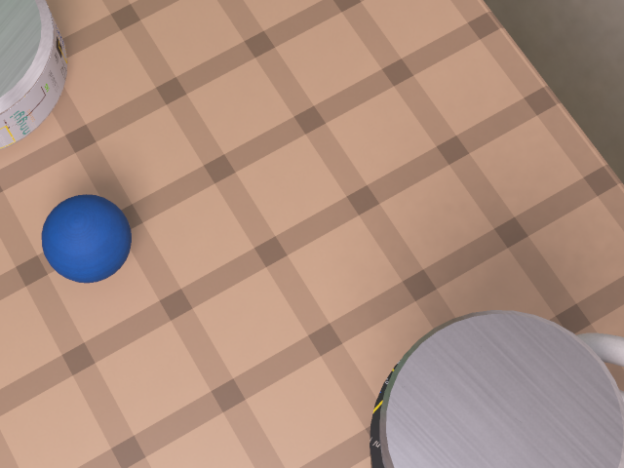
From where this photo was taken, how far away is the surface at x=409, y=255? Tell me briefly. Looks like 53.1 centimeters.
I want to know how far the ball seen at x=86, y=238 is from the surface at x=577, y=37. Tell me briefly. They're about 52.5 centimeters apart.
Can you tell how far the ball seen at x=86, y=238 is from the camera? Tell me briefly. That's 50.4 centimeters.
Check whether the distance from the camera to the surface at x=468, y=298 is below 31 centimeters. no
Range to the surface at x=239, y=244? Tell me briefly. That's 53.7 centimeters.
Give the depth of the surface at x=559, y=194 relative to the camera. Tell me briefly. Looks like 53.8 centimeters.
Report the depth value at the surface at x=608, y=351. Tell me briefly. Looks like 42.6 centimeters.
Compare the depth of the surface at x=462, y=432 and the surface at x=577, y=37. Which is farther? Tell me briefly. I think the surface at x=577, y=37.
